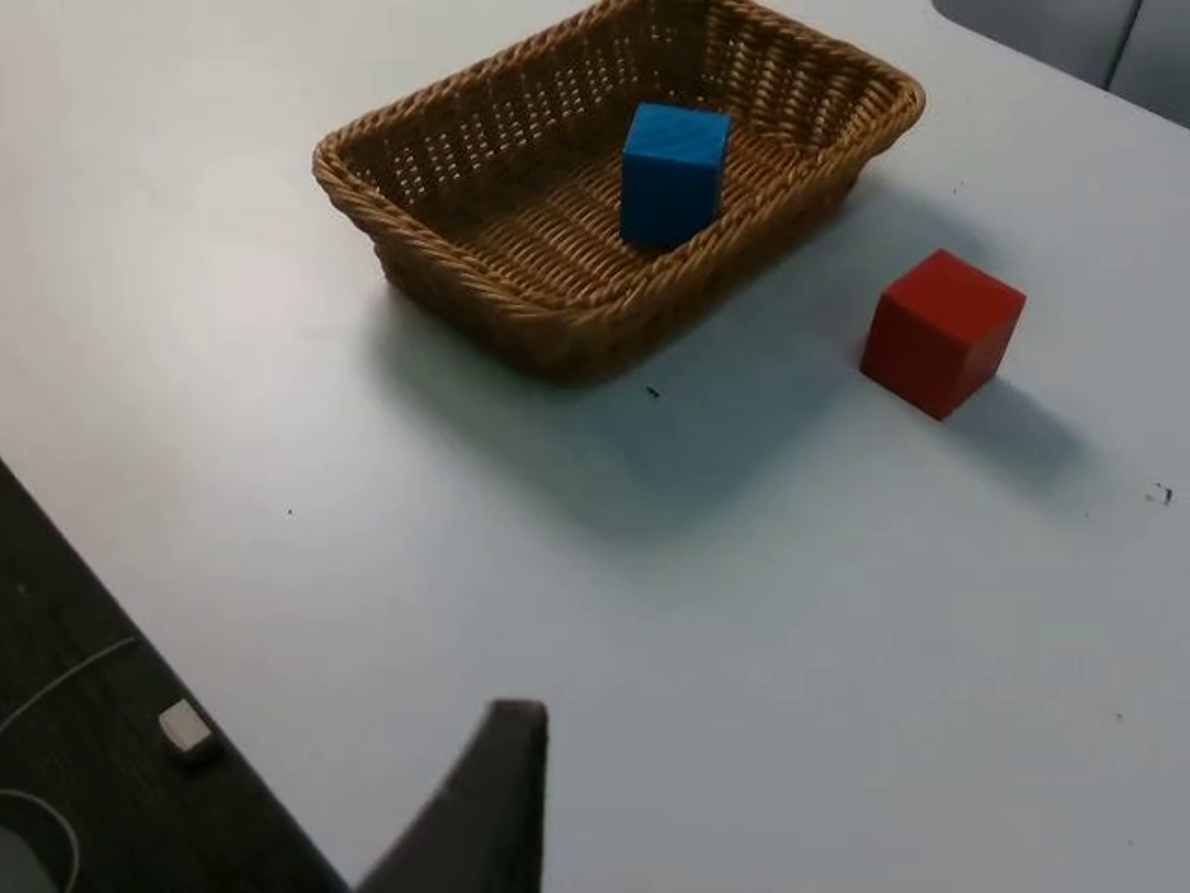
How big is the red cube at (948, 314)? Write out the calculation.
Real size ~ 6.8 cm
Endpoints: (902, 398), (974, 268)
Size in pixels = sqrt((974 - 902)**2 + (398 - 268)**2) = 149 px
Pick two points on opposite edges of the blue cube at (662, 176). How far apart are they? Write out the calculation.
Real size ~ 4.9 cm
Endpoints: (624, 171), (720, 184)
Size in pixels = sqrt((720 - 624)**2 + (184 - 171)**2) = 97 px
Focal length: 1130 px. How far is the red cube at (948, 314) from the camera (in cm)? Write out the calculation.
Distance from the camera = focal length * real size / size in pixels = 1130 * 6.8 / 149 = 51.6 cm
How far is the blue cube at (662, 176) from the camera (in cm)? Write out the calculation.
Distance from the camera = focal length * real size / size in pixels = 1130 * 4.9 / 97 = 57.1 cm
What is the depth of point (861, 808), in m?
0.411
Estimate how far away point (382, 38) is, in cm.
76.2
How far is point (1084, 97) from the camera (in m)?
0.743
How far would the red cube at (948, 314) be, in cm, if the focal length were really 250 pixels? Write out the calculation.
Distance from the camera = focal length * real size / size in pixels = 250 * 6.8 / 149 = 11.4 cm
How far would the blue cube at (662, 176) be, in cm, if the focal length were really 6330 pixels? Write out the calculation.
Distance from the camera = focal length * real size / size in pixels = 6330 * 4.9 / 97 = 319.8 cm
